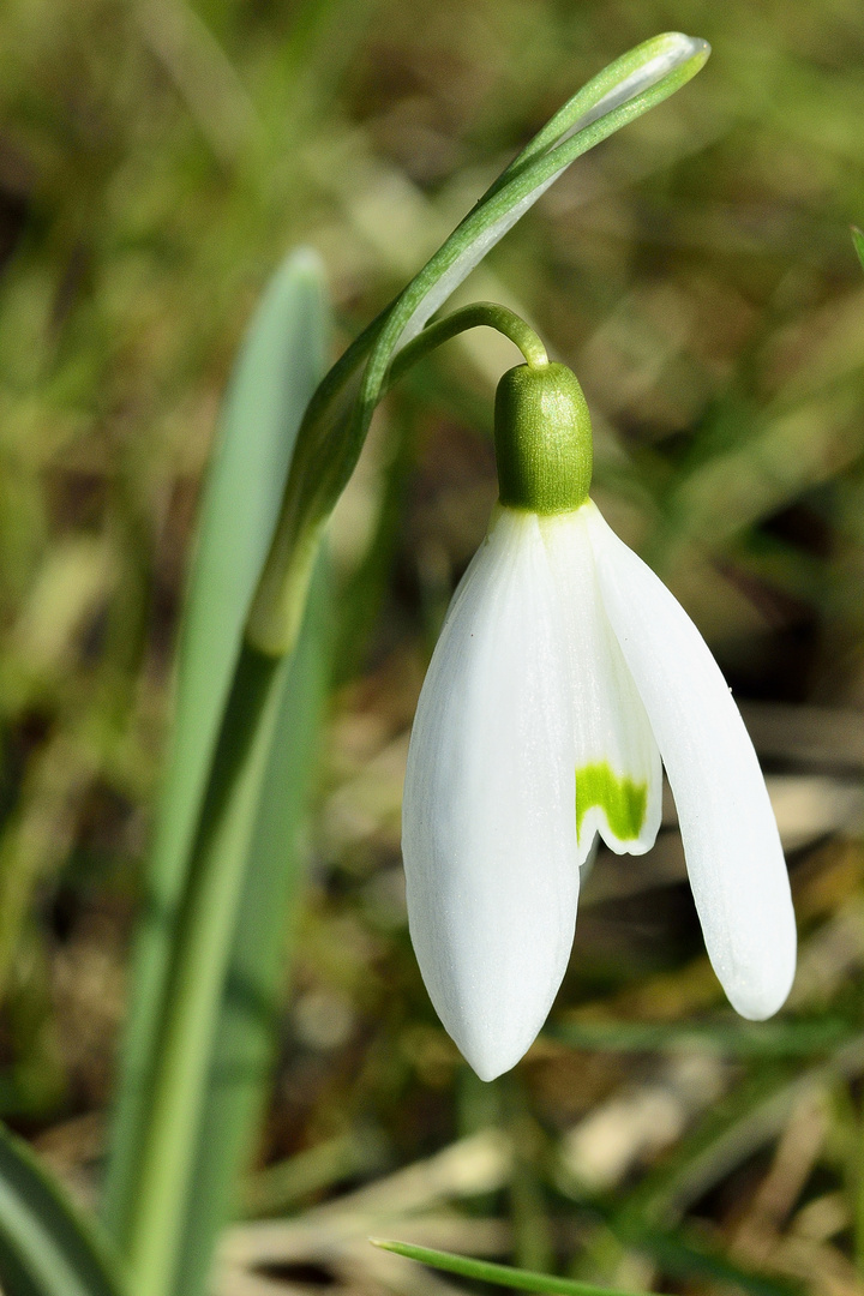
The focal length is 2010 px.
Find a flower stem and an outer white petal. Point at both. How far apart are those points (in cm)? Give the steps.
Flower stem: pixel (466, 323), depth ≈ 7.3 cm
Outer white petal: pixel (495, 805), depth ≈ 7.1 cm
Gap in the image plane ≈ 1.7 cm
Depth gap = 7.3 - 7.1 = 0.2 cm
Straight-line distance = sqrt(gap in the image plane^2 + depth gap^2) = sqrt(1.7^2 + 0.2^2) = 1.7 cm
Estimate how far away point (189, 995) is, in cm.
9.3
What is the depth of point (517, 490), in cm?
7.3
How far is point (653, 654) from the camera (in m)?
0.072
